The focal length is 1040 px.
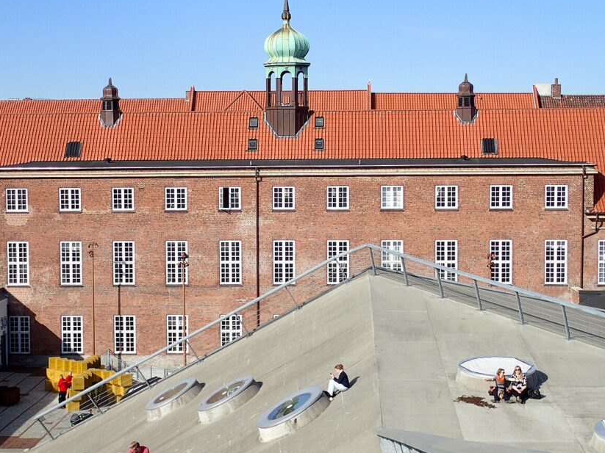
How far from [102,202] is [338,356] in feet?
97.3

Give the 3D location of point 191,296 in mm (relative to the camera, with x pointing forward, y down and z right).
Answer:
(57227, 3885, -6111)

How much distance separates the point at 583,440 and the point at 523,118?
130ft

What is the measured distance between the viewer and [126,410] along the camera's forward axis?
120 feet

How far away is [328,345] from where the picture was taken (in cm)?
3234

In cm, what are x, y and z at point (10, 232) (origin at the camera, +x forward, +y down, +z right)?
(5773, 33, -1627)

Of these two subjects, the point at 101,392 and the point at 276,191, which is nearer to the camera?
the point at 101,392

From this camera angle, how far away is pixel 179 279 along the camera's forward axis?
5734 centimetres

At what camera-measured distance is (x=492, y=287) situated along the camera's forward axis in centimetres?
5300

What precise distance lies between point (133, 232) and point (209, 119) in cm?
863

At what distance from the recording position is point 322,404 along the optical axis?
2736 centimetres

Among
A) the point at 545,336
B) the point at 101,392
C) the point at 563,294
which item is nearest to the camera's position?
the point at 545,336

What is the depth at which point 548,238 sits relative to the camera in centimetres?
5686

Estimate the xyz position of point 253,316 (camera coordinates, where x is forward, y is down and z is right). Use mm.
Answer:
(56239, 4886, -2662)

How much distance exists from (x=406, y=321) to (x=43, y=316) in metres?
31.4

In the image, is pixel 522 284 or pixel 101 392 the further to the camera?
pixel 522 284

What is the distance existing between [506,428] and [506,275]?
33633mm

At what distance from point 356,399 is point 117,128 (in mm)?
38149

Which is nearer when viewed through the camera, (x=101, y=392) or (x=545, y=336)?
(x=545, y=336)

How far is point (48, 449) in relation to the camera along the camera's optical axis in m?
35.9

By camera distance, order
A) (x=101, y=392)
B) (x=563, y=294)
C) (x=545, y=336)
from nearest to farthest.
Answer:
(x=545, y=336) → (x=101, y=392) → (x=563, y=294)

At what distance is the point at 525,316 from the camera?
32.4m

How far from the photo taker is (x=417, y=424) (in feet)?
79.8
